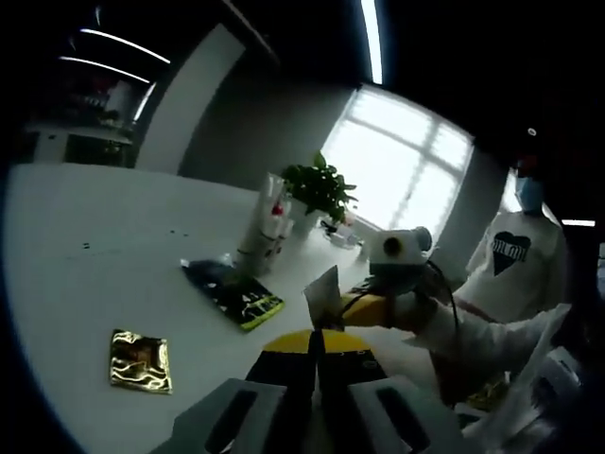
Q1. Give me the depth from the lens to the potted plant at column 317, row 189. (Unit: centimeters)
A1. 85.4

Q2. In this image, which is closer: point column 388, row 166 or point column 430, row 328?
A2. point column 430, row 328

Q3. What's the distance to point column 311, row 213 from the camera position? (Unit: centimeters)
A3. 90.0

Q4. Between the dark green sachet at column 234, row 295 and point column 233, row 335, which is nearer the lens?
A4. point column 233, row 335

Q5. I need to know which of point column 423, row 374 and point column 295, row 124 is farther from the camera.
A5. point column 295, row 124

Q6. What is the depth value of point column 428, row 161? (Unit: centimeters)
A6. 212.2

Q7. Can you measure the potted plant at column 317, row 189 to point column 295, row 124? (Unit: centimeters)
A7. 191.1

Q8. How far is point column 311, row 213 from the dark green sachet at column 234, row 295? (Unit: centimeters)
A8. 66.3

